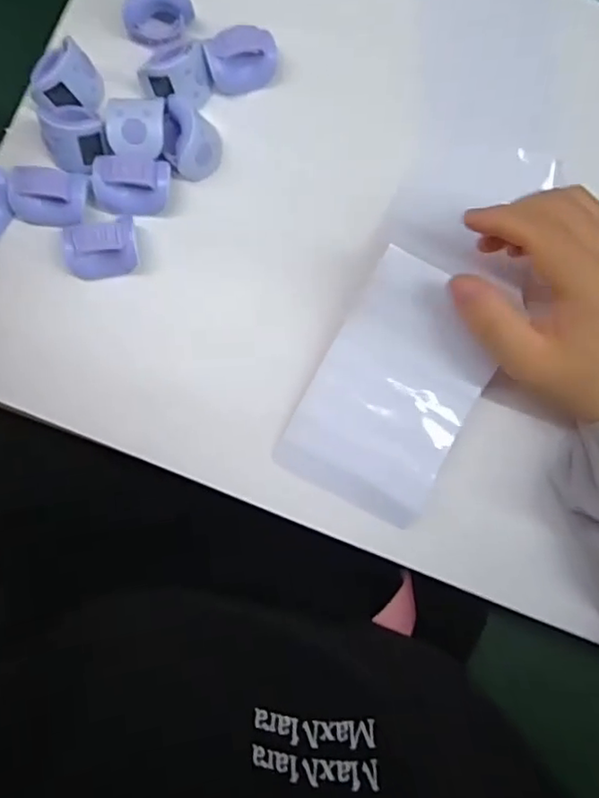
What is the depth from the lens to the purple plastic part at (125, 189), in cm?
33.1
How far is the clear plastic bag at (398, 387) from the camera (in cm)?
32.6
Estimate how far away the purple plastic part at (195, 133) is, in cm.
33.5
